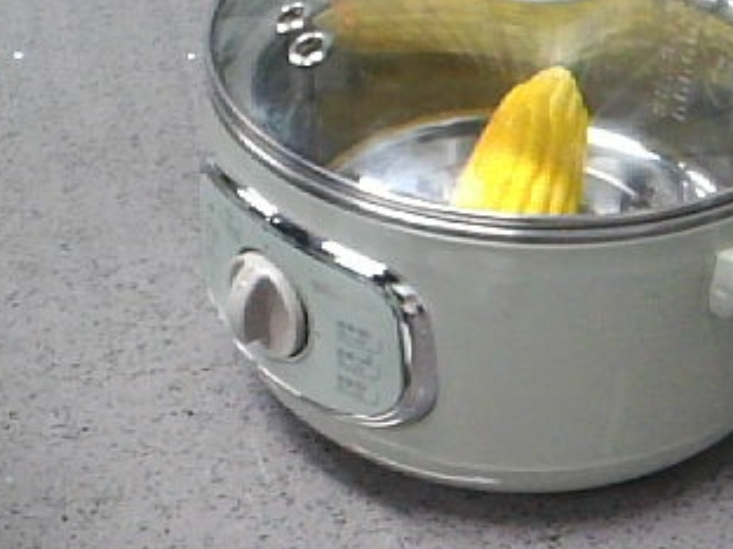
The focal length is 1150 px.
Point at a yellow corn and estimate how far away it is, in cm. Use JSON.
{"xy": [527, 165], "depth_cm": 45.2}
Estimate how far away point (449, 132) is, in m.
0.519
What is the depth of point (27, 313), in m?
0.522
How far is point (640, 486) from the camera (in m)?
0.452
